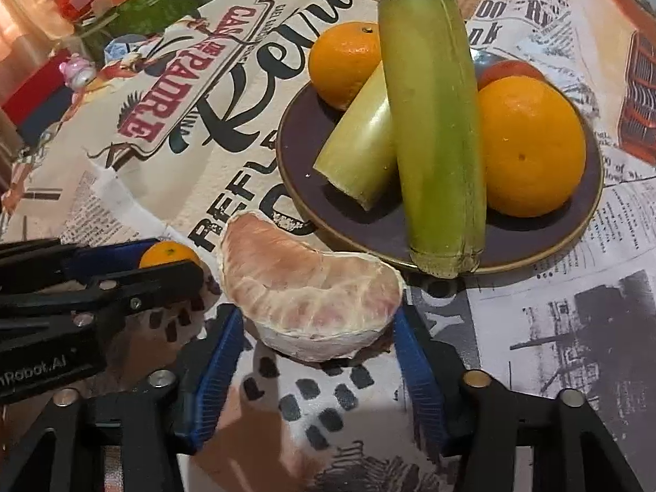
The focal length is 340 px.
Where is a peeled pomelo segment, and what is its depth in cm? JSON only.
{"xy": [318, 307], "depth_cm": 11.8}
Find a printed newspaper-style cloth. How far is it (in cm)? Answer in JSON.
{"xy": [318, 477], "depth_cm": 10.1}
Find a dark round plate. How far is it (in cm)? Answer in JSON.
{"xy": [513, 242], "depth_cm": 13.2}
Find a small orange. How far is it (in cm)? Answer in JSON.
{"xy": [345, 56], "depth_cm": 17.5}
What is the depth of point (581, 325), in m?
0.116
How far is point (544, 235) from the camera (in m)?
0.127
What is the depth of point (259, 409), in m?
0.123
